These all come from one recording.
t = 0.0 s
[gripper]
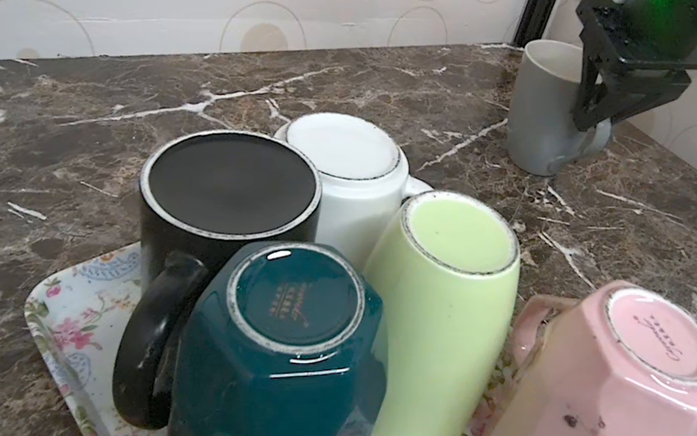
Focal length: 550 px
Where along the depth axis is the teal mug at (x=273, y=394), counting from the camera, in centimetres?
approximately 17.9 cm
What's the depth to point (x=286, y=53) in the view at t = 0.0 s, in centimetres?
approximately 59.8 cm
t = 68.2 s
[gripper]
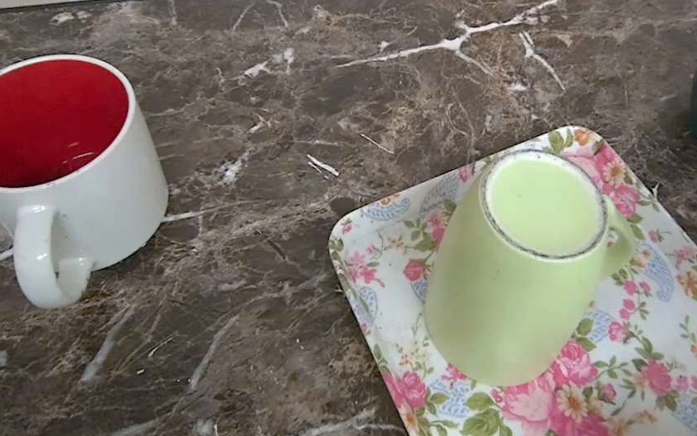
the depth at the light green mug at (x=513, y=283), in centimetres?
approximately 23.4 cm
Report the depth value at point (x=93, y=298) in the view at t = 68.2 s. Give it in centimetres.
approximately 33.2 cm
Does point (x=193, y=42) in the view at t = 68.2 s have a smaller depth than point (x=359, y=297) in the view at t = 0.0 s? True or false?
false
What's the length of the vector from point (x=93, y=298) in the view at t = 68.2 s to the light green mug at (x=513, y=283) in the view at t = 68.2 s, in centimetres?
approximately 23.1 cm
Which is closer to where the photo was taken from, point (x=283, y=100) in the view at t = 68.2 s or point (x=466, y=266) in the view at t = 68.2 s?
point (x=466, y=266) in the view at t = 68.2 s
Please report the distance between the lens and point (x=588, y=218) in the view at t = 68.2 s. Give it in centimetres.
approximately 23.2 cm
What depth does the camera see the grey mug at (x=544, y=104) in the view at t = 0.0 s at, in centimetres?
approximately 46.4 cm
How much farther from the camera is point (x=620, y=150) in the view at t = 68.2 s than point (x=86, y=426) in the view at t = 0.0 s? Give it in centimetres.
13.0 cm
